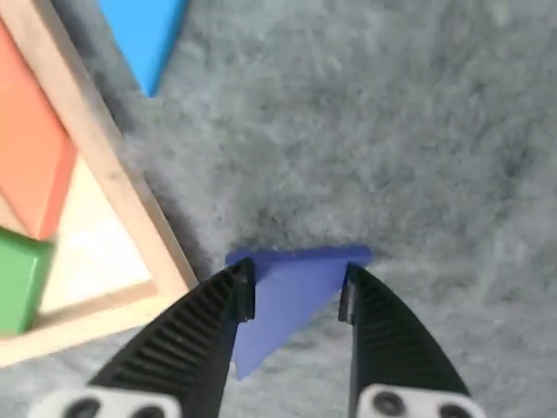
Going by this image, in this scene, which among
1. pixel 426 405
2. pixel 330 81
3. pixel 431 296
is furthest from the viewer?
pixel 431 296

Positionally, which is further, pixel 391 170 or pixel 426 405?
pixel 391 170

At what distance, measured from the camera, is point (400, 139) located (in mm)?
112

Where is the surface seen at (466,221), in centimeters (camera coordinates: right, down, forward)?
(5.5, 0.4, 12.1)

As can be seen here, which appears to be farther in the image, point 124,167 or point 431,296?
point 431,296

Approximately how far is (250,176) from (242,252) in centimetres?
2.6

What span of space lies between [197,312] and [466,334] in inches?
3.76

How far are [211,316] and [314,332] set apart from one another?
54 mm

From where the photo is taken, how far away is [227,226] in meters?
0.125

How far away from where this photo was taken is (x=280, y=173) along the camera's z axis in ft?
0.385

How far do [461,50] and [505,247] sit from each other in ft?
0.203

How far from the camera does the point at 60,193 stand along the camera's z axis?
0.377 feet

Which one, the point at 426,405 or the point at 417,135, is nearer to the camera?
the point at 426,405

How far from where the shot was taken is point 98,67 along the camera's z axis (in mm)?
107

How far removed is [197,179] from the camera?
119mm

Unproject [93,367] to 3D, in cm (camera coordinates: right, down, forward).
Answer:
(-7.3, 6.0, 14.9)

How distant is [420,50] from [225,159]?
6.1 centimetres

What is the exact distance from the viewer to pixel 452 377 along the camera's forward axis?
80mm

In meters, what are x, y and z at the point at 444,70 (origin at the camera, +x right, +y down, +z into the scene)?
(0.042, -0.037, 0.105)

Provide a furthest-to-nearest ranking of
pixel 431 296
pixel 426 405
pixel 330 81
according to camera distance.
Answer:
1. pixel 431 296
2. pixel 330 81
3. pixel 426 405

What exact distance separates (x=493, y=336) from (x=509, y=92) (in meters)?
0.083

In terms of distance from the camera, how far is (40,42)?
97 millimetres

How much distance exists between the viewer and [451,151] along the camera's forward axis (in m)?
0.113
